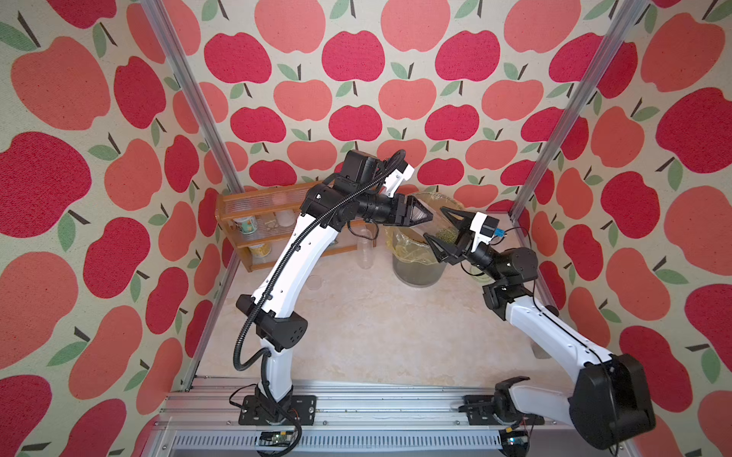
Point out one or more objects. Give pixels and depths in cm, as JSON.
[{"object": "metal mesh trash bin", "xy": [411, 274], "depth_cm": 100.0}, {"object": "green white cup", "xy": [249, 225], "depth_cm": 92.9}]
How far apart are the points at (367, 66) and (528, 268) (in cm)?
72.4
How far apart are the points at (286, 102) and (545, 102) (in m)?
0.843
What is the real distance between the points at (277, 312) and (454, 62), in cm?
85.9
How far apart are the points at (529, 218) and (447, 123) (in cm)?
54.0
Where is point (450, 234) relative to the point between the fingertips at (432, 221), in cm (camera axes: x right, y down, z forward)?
4.7, 2.9, 2.0
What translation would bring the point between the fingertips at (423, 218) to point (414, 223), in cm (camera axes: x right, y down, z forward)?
-3.1, 1.7, -6.4
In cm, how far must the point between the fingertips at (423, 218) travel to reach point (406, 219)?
9.5
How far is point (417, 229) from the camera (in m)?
0.644
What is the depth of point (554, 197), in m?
1.016
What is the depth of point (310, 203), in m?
0.486
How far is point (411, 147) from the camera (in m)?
1.042
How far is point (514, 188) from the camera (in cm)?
117.7
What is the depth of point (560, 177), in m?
0.983
